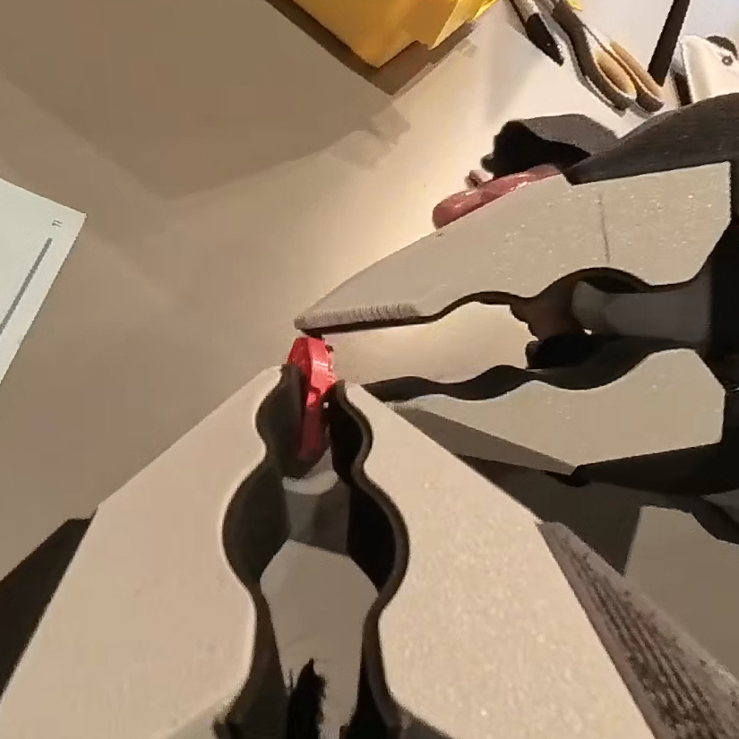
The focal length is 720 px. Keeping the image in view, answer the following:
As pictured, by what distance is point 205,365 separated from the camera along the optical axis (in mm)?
214

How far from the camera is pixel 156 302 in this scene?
0.219m

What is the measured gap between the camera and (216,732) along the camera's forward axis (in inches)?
2.52

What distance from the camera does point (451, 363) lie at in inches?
10.92

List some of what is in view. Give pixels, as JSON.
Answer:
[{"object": "small red round studded plate", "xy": [311, 399]}]

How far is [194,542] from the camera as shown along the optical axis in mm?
88

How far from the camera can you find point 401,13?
1.179 feet
